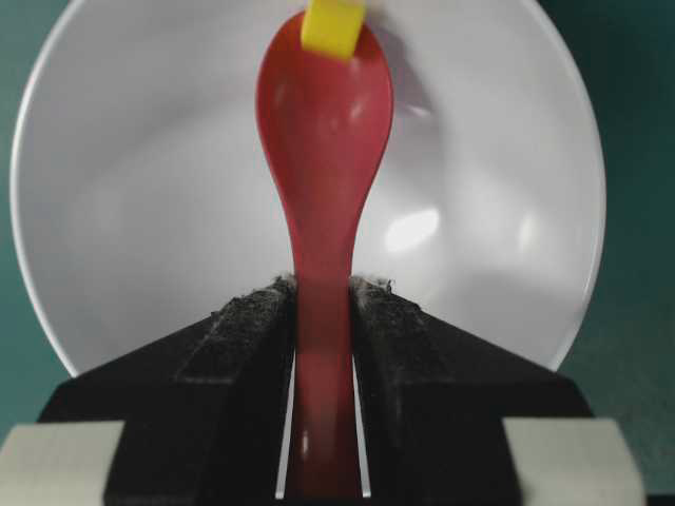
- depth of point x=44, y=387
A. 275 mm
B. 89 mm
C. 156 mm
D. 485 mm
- A.
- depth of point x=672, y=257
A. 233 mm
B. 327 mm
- A.
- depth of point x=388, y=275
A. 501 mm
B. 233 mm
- B.
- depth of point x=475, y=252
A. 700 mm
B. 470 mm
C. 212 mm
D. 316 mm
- C.
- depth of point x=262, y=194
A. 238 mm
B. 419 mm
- A.
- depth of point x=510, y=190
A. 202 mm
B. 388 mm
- A.
